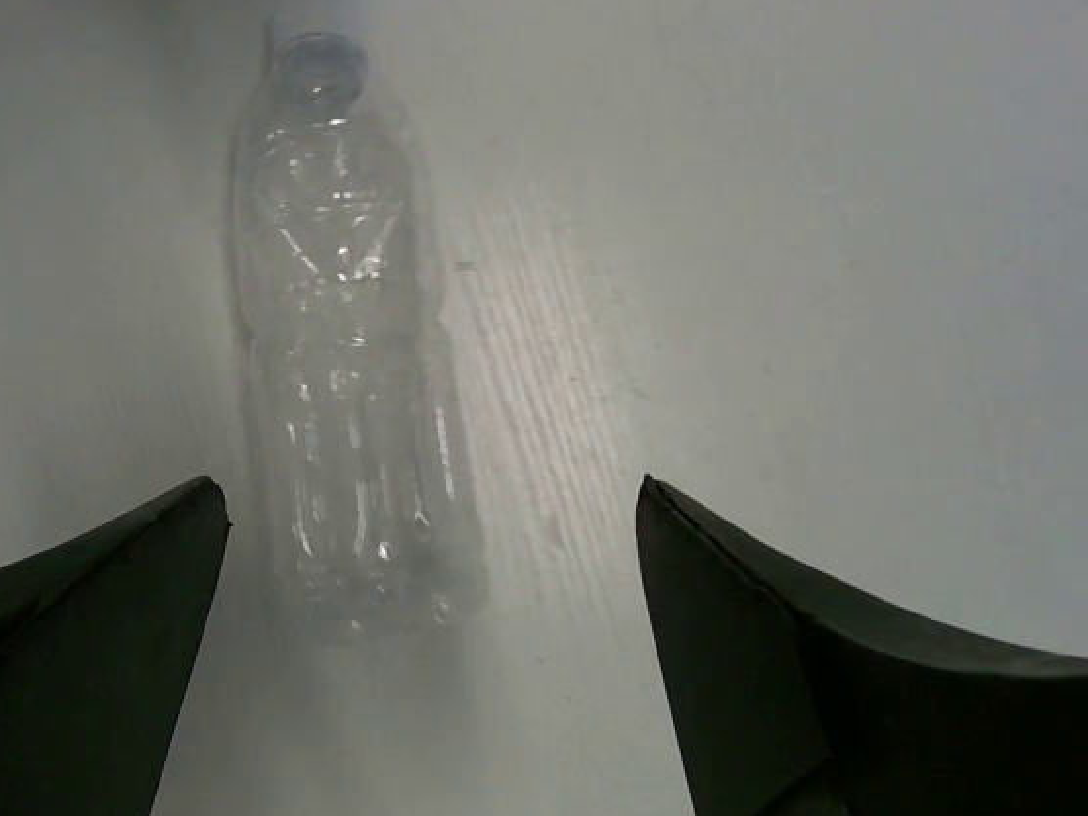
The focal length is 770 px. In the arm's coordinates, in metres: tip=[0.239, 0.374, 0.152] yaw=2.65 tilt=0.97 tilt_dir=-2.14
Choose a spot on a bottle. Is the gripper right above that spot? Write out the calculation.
Bottle: at (355, 425)
Spot straight below the gripper: (405, 487)
Offset right in the image ≈ -0.019 m
Offset up in the image ≈ 0.023 m
Image right, in the arm's axes = (cos(yaw), sin(yaw)) = (cos(2.65), sin(2.65)) = (-0.882, 0.472)
Image up, in the arm's axes = (-sin(yaw), cos(yaw)) = (-0.472, -0.882)
Move = offset right × image right + offset up × image up = -0.019 × (-0.882, 0.472) + 0.023 × (-0.472, -0.882) = (0.006, -0.029) m
Target = tip + move = (0.239, 0.374) + (0.006, -0.029) = (0.245, 0.345) m
Length of the move = √(0.006² + (-0.029)²) = 0.030 m
Lined up (within 0.02 m)? 0.030 ≥ 0.02, so no
